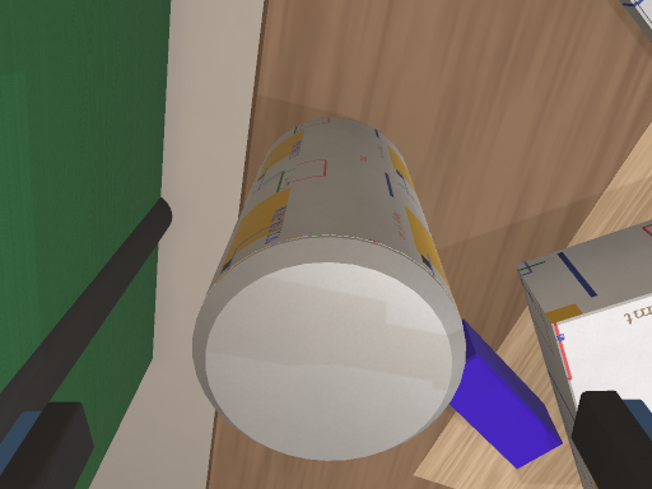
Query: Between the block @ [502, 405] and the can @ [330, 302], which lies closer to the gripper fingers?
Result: the can
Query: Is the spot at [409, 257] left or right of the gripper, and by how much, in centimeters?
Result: right 1.7 centimeters
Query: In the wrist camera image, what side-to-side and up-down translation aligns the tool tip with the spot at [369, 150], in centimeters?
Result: right 1.4 centimeters and up 3.5 centimeters
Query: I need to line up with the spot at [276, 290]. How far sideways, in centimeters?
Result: left 1.2 centimeters
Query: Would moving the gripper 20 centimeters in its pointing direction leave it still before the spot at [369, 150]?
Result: no
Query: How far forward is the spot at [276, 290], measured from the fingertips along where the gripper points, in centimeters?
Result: 1.1 centimeters
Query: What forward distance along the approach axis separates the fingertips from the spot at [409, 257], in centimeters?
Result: 1.5 centimeters
